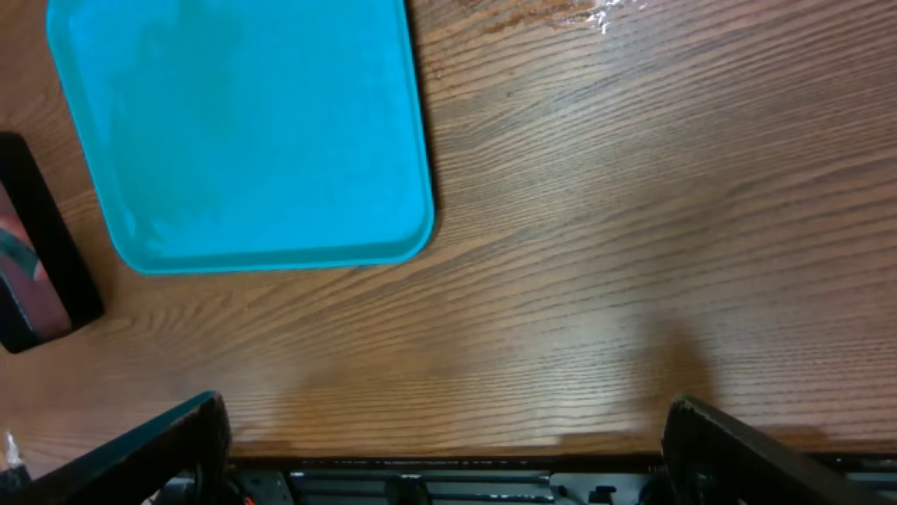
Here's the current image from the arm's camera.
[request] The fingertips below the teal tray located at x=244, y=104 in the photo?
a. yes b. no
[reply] a
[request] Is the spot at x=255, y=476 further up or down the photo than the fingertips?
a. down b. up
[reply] a
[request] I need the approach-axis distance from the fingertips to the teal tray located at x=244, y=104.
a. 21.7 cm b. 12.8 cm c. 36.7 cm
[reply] c
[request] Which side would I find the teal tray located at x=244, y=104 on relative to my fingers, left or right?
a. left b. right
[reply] a
